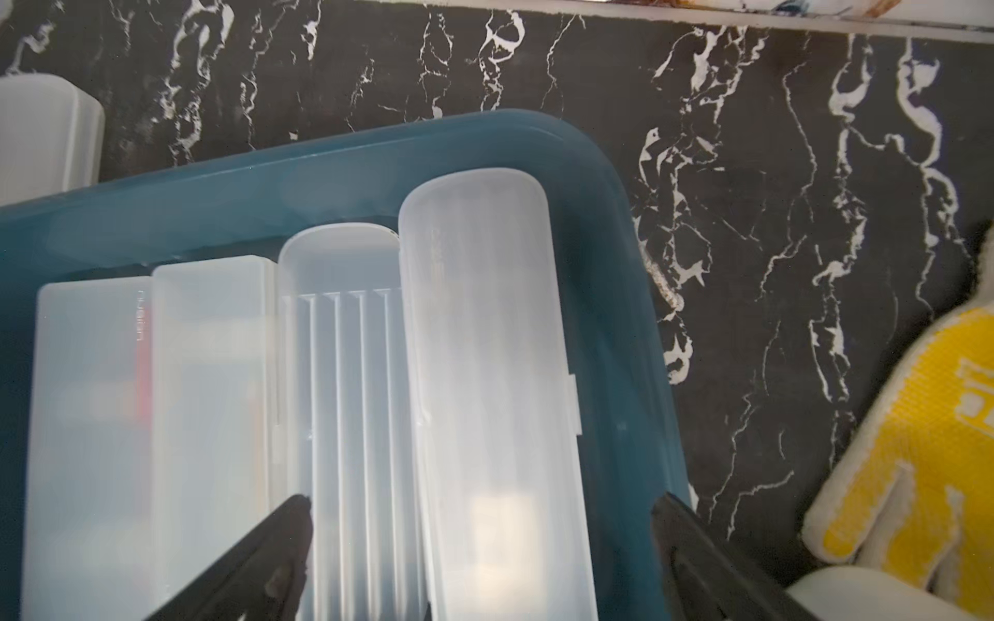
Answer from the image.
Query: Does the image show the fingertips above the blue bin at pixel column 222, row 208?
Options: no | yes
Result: no
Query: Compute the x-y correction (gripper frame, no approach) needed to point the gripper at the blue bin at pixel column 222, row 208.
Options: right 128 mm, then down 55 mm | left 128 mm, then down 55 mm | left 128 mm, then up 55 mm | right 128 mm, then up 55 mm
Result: left 128 mm, then up 55 mm
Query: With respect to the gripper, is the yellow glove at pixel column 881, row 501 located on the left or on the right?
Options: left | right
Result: right
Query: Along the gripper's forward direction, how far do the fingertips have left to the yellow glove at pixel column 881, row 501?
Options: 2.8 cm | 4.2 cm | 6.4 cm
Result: 6.4 cm
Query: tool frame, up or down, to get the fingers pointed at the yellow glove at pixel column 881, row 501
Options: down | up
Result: down
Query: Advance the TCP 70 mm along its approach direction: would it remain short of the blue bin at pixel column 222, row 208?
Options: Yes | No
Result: Yes
